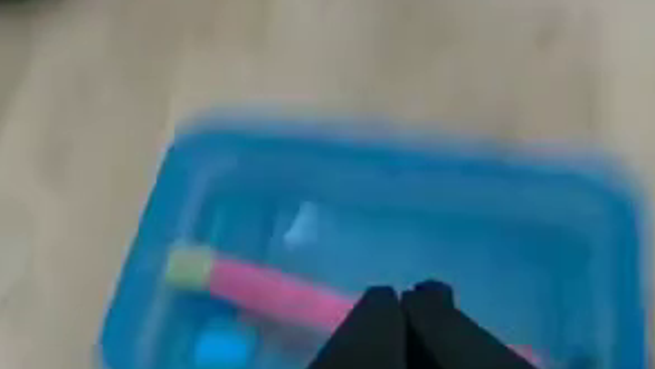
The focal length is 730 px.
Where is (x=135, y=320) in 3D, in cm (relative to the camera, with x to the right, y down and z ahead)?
(-8.5, 6.0, 31.9)

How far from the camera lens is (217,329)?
321 mm

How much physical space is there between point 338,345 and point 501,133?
29.3 cm

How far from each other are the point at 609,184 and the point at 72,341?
0.254 metres

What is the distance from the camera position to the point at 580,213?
0.323 meters

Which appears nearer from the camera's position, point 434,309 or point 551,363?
point 434,309

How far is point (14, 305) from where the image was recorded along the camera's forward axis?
1.124 ft

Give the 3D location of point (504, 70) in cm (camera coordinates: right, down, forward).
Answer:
(9.3, -6.0, 38.1)

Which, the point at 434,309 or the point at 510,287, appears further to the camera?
the point at 510,287

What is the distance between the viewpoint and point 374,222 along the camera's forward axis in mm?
344

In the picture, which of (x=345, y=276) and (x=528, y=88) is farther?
(x=528, y=88)

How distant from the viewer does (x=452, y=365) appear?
7.9cm

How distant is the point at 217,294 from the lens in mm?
328

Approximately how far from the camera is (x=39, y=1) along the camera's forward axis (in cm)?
44.3

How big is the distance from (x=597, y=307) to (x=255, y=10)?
0.246m

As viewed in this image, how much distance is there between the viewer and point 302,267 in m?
0.336

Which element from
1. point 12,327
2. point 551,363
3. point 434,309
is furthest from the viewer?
point 12,327

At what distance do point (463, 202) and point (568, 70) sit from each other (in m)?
0.101

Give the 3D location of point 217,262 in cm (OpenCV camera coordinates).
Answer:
(-5.1, 3.6, 33.6)

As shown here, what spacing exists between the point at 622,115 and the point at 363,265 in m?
0.151

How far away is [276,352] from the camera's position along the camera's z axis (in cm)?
31.4

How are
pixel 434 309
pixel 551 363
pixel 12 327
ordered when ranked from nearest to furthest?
pixel 434 309 → pixel 551 363 → pixel 12 327

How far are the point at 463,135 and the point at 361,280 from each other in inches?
3.63
